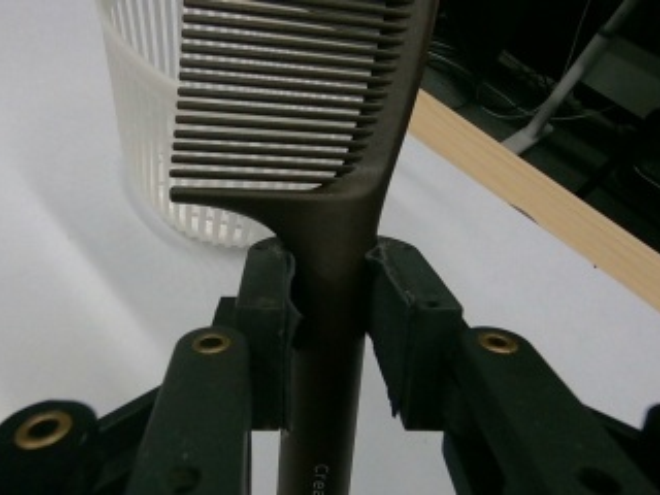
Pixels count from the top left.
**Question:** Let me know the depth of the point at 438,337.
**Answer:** 2.9 in

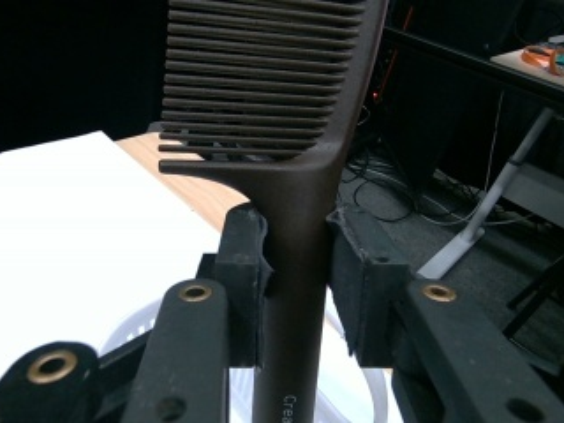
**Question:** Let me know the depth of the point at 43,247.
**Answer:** 12.8 in

